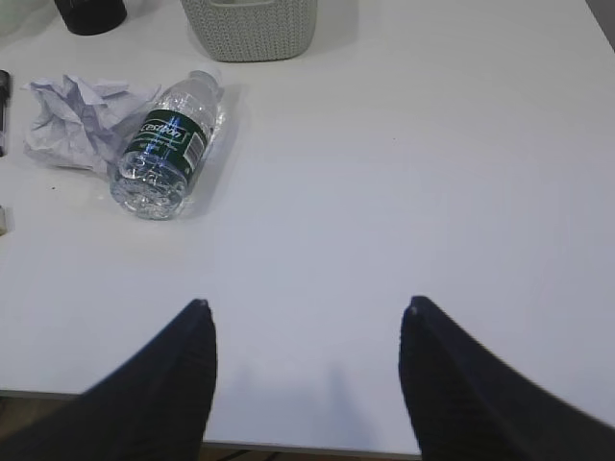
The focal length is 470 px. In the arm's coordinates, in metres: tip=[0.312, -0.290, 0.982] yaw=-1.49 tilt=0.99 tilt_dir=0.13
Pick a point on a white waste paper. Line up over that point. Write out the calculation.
White waste paper: at (86, 124)
Where the gripper would land: (323, 431)
Gap right in the picture ≈ -0.191 m
Gap up in the picture ≈ 0.237 m
Picture right, in the arm's axes = (cos(yaw), sin(yaw)) = (cos(-1.49), sin(-1.49)) = (0.081, -0.997)
Picture up, in the arm's axes = (-sin(yaw), cos(yaw)) = (0.997, 0.081)
Move = gap right × picture right + gap up × picture up = -0.191 × (0.081, -0.997) + 0.237 × (0.997, 0.081) = (0.221, 0.210) m
New position = tip + move = (0.312, -0.290) + (0.221, 0.210) = (0.533, -0.080) m
Distance to move = √(0.221² + 0.210²) = 0.305 m
Lined up already (within 0.02 m)? 0.305 ≥ 0.02, so no
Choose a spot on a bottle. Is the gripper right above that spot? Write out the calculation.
Bottle: at (152, 175)
Where the gripper would land: (323, 431)
Gap right in the picture ≈ -0.131 m
Gap up in the picture ≈ 0.188 m
Picture right, in the arm's axes = (cos(yaw), sin(yaw)) = (cos(-1.49), sin(-1.49)) = (0.081, -0.997)
Picture up, in the arm's axes = (-sin(yaw), cos(yaw)) = (0.997, 0.081)
Move = gap right × picture right + gap up × picture up = -0.131 × (0.081, -0.997) + 0.188 × (0.997, 0.081) = (0.177, 0.146) m
New position = tip + move = (0.312, -0.290) + (0.177, 0.146) = (0.489, -0.144) m
Distance to move = √(0.177² + 0.146²) = 0.229 m
Lined up (within 0.02 m)? 0.229 ≥ 0.02, so no
